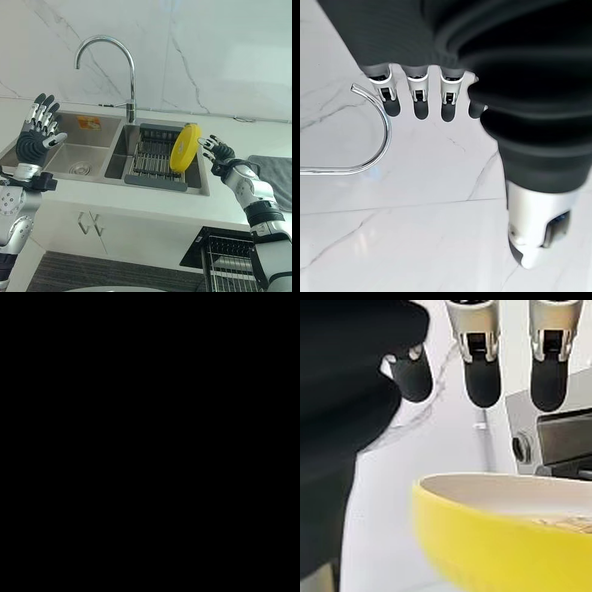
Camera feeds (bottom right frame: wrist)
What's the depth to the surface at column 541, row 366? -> 172 millimetres
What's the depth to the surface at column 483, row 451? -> 490 millimetres
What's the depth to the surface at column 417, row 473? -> 481 millimetres
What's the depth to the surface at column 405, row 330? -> 65 millimetres
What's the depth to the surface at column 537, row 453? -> 354 millimetres
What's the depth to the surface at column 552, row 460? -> 336 millimetres
